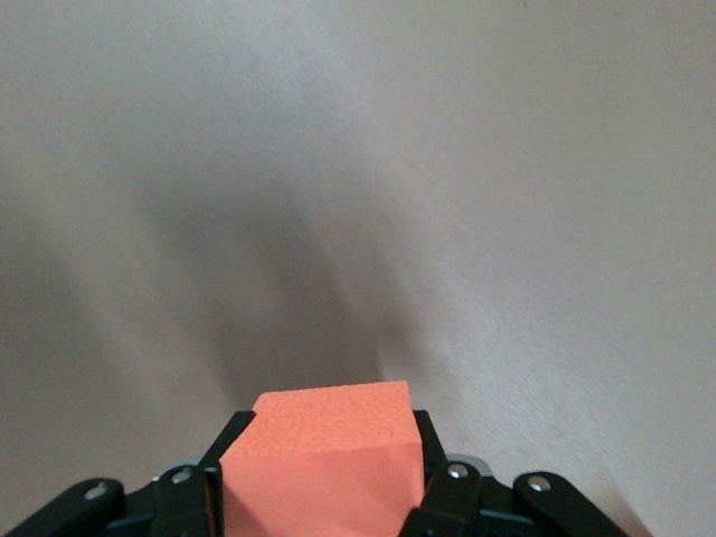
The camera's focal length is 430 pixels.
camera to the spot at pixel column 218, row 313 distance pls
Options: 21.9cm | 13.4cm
21.9cm
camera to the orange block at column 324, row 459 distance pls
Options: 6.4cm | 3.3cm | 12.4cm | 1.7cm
12.4cm
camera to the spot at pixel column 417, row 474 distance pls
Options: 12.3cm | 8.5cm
12.3cm
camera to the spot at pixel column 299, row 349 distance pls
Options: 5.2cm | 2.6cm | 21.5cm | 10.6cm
21.5cm
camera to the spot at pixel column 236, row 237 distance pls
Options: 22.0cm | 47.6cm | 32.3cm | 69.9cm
22.0cm
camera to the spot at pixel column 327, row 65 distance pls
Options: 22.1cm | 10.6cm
22.1cm
